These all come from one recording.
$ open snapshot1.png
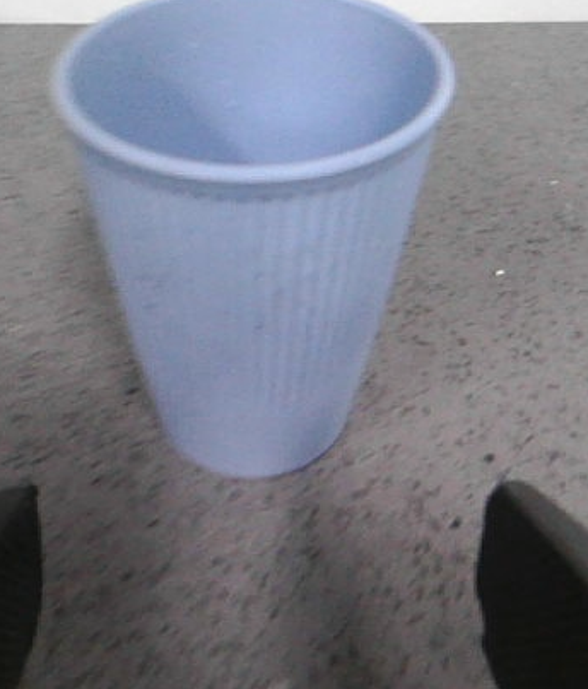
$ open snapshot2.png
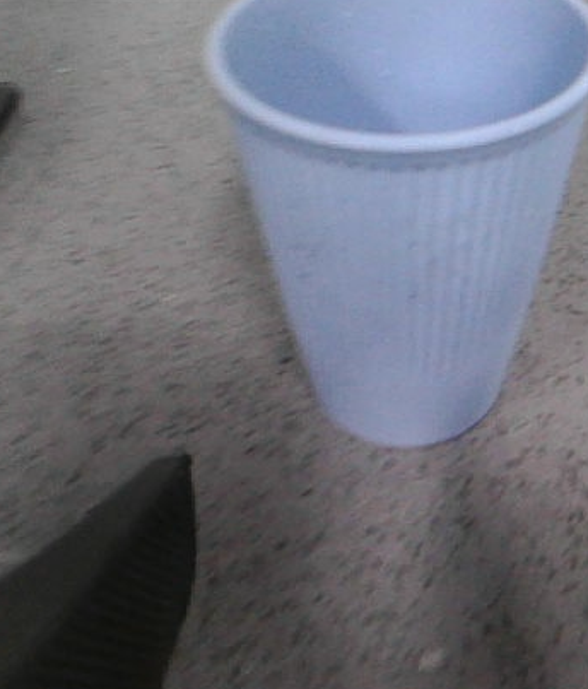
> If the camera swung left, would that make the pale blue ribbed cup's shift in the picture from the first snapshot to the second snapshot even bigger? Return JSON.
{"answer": "yes"}
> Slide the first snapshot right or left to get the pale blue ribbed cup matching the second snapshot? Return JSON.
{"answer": "right"}
